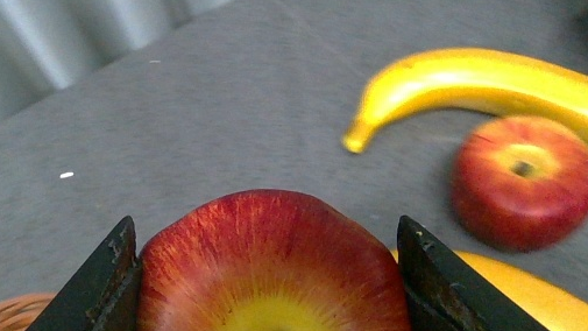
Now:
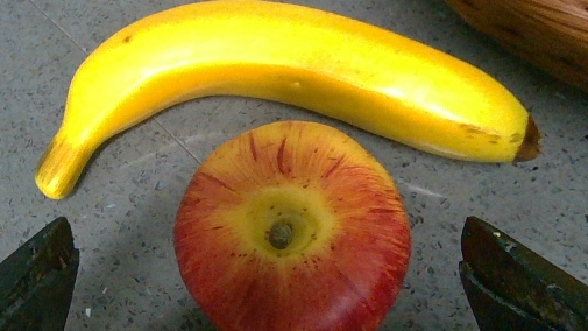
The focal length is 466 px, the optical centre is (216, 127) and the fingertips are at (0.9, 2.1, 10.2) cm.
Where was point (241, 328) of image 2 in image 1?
[502, 204]
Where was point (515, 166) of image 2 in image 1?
out of view
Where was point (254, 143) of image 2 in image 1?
[508, 123]
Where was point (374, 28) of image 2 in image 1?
[576, 73]
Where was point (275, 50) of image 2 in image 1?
[509, 81]
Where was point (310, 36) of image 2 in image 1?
[533, 74]
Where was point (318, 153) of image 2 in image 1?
[548, 130]
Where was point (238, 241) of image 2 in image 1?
[498, 167]
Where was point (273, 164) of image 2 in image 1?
[520, 134]
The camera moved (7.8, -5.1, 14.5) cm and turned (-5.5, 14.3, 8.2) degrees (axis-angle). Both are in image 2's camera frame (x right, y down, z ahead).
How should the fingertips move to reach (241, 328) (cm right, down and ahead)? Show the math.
In image 1: (502, 204)
Lens distortion: small
With the camera's turn undone = (502, 204) rotated by (5.5, -14.3, -8.2) degrees = (363, 124)
Disparity in y = 124 - 328 = -204 px
Pixels from centre = 124 - 127 = -3 px
Depth = (focal length × move down - pixels from centre × move ahead) / disparity = (466 × (-5.1) - (-3) × 14.5) / (-204) = (-2376.6 - (-43.5)) / (-204) = -2333.1 / (-204) = 11.4 cm
Right of the camera = (x - centre x) × depth / focal length = (241 - 216) × 11.4 / 466 = 0.6 cm
Down from the camera = (y - centre y) × depth / focal length = (328 - 127) × 11.4 / 466 = 4.9 cm
Offset = (right, down, depth) - fingertips = (0.6, 4.9, 11.4) - (0.9, 2.1, 10.2) = (-0.3, 2.8, 1.2) cm
Between the fingers? no
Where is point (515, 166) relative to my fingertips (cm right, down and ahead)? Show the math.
In image 1: out of view, so can't triangulate
Depth ≈ 18.5 cm
Right of the camera = (x - centre x) × depth / focal length = (515 - 216) × 18.5 / 466 = 11.9 cm
Down from the camera = (y - centre y) × depth / focal length = (166 - 127) × 18.5 / 466 = 1.5 cm
Offset = (right, down, depth) - fingertips = (11.9, 1.5, 18.5) - (0.9, 2.1, 10.2) = (11.0, -0.6, 8.3) cm
Between the fingers? no
